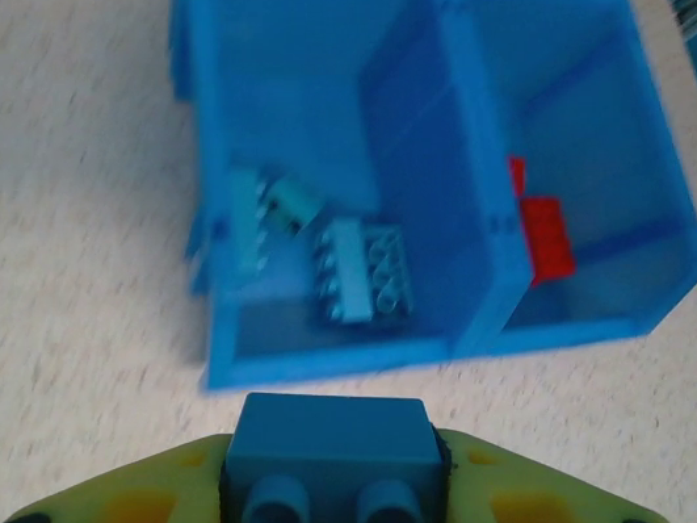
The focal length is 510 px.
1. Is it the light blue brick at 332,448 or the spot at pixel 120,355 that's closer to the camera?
light blue brick at 332,448
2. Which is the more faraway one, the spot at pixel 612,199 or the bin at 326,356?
spot at pixel 612,199
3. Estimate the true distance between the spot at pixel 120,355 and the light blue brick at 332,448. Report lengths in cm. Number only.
24.9
